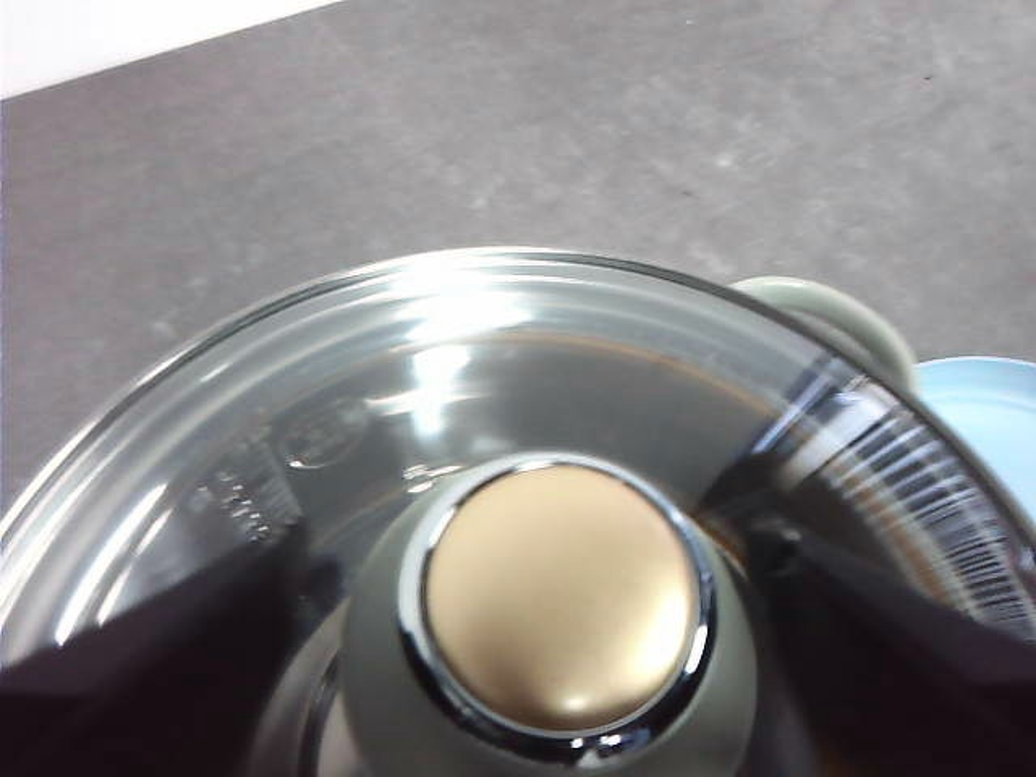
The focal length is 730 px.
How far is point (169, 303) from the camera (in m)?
0.38
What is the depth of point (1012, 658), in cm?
8.2
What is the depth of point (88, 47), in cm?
47.2
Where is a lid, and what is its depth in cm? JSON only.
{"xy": [308, 420], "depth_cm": 17.5}
